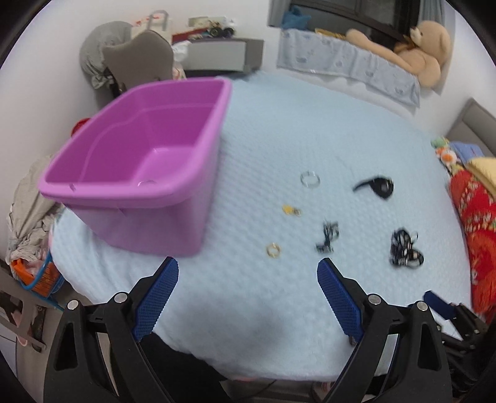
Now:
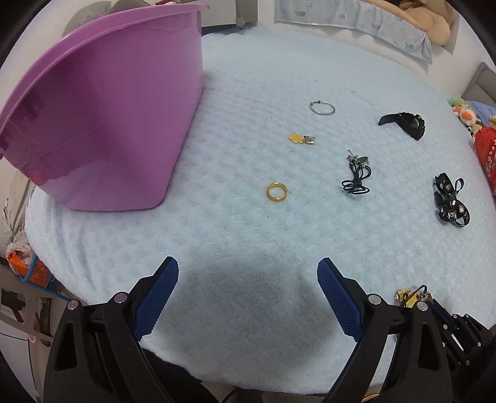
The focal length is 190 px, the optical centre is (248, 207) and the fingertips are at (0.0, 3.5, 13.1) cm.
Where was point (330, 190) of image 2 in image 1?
[307, 249]
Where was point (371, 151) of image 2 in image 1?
[342, 216]
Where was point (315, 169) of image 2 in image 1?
[299, 234]
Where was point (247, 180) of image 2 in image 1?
[255, 241]
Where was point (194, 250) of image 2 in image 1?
[223, 286]
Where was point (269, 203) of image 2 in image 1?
[268, 257]
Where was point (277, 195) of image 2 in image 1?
[273, 252]
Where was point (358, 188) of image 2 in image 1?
[327, 247]
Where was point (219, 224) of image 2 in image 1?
[237, 270]
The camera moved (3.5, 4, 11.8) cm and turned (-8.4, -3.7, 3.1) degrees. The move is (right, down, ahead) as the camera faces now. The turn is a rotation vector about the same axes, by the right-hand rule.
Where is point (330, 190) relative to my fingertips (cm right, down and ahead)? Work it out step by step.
Match in image 1: (307, 249)
Lens distortion: too large to triangulate
Estimated depth ≈ 20.1 cm
Right of the camera ≈ 9.3 cm
Down from the camera ≈ -1.9 cm
Offset = (right, down, depth) − fingertips = (9.3, -1.9, 20.1) − (0.0, 3.5, 13.1) = (9.3, -5.4, 7.0) cm
Would closing now pinch that exact spot? no
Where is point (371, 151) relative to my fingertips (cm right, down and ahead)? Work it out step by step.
Match in image 1: (342, 216)
Lens distortion: too large to triangulate
Estimated depth ≈ 23.6 cm
Right of the camera ≈ 18.7 cm
Down from the camera ≈ -8.5 cm
Offset = (right, down, depth) − fingertips = (18.7, -8.5, 23.6) − (0.0, 3.5, 13.1) = (18.7, -12.0, 10.5) cm
Would closing now pinch that exact spot? no
